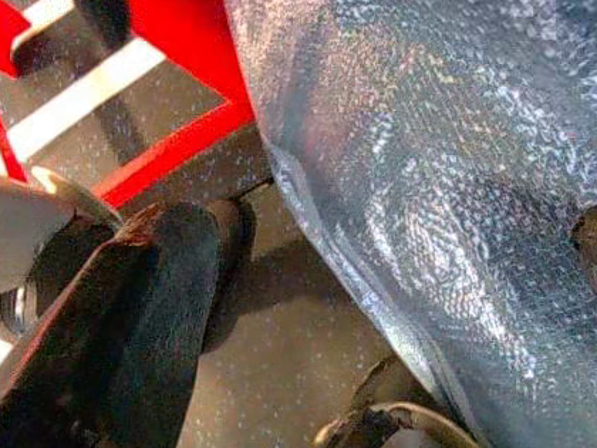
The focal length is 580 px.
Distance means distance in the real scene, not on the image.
Straight-line distance, point (343, 361) to point (461, 108): 583 millimetres.
Measured from the camera, point (461, 108) is 127 millimetres away.
Between point (27, 41) and point (343, 361), the object deeper in the scene is point (27, 41).
Looking through the camera, point (550, 232) is about 121 millimetres away.
Comparing how far point (368, 4) and point (380, 238) are from the camera, the nearer is point (368, 4).
In camera coordinates, point (13, 243) has a depth of 303 millimetres.
